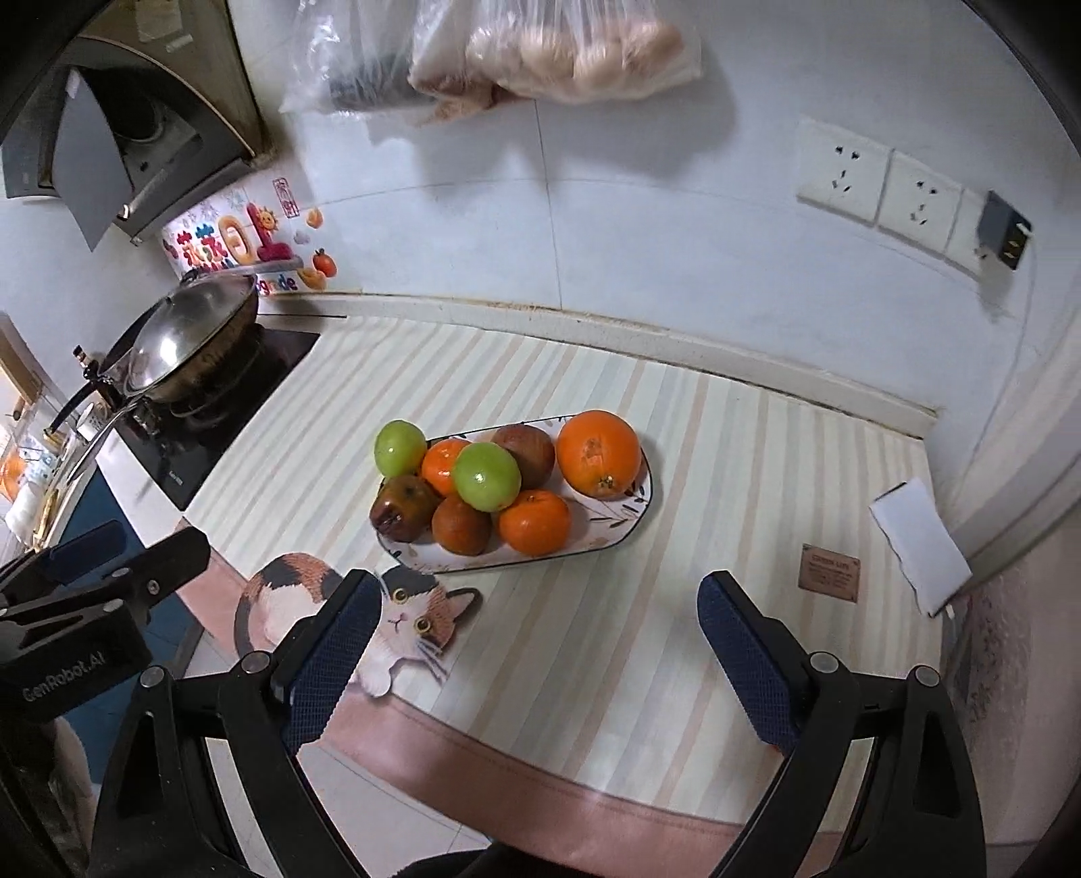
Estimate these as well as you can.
### Is the 8 cm opening of the gripper too small for the green apple seen at (486, 477)? Reply YES or NO.
NO

### Tell me the move, in the camera's own directions (left/right, up/down, forward/back), that brings the green apple seen at (486, 477) to where the smaller orange seen at (437, 465) is.
left 5.5 cm, up 0.9 cm, forward 5.8 cm

